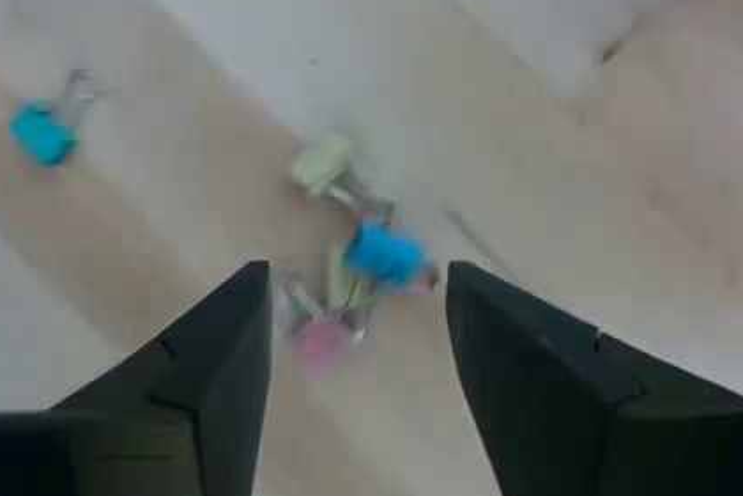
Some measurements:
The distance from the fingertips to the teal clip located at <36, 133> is 0.10 meters.
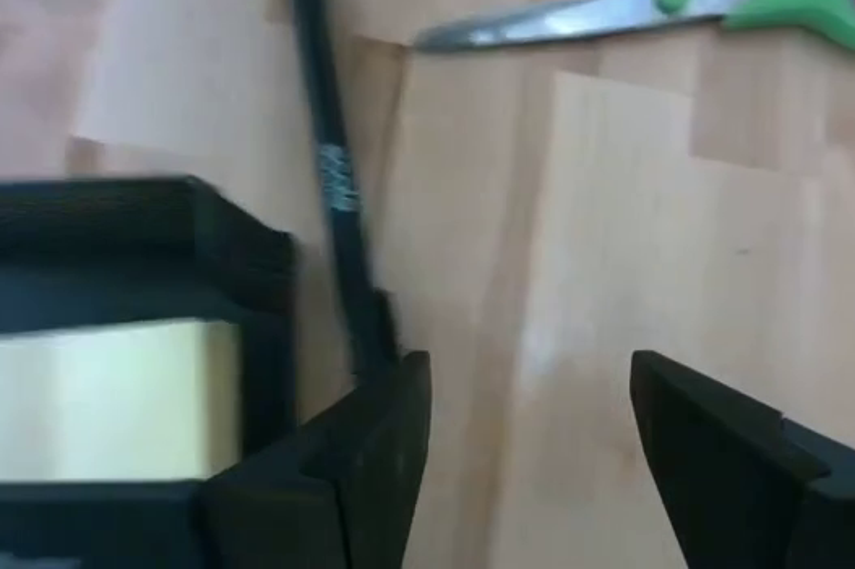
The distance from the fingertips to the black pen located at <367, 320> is 0.05 meters.
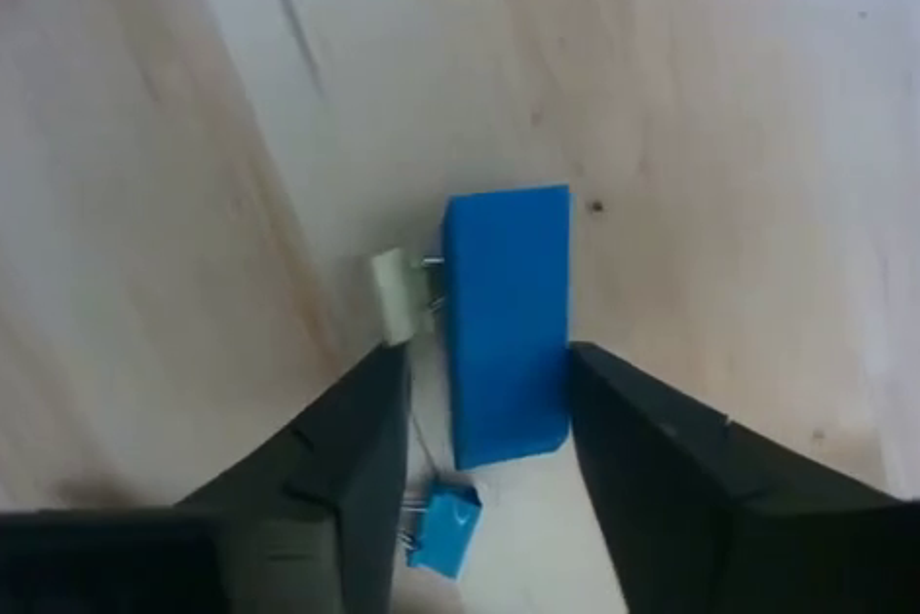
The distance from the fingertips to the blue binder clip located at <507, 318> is 0.02 meters.
